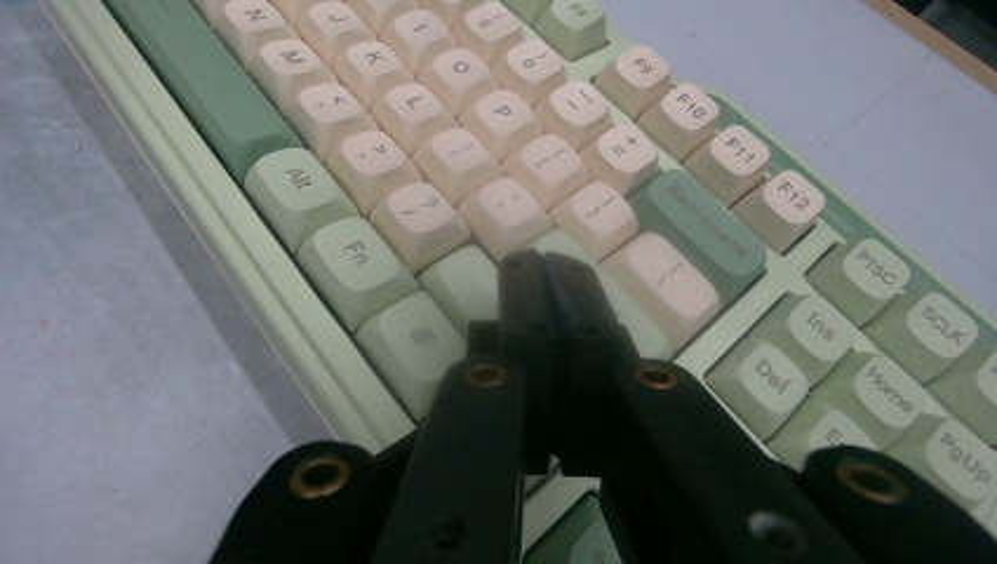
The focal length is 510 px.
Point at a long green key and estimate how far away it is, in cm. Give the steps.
Position in the image: (243, 128)
Opposite edges: (174, 93), (229, 53)
Span in the image = sqrt((229 - 174)^2 + (93 - 53)^2) = 68 px
Actual span ≈ 1.7 cm
Depth = focal length * actual span / span in the image = 510 * 1.7 / 68 = 12.8 cm
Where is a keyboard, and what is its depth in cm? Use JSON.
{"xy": [386, 139], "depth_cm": 12.5}
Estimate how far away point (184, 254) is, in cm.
13.0
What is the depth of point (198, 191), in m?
0.118
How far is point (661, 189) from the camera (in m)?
0.132
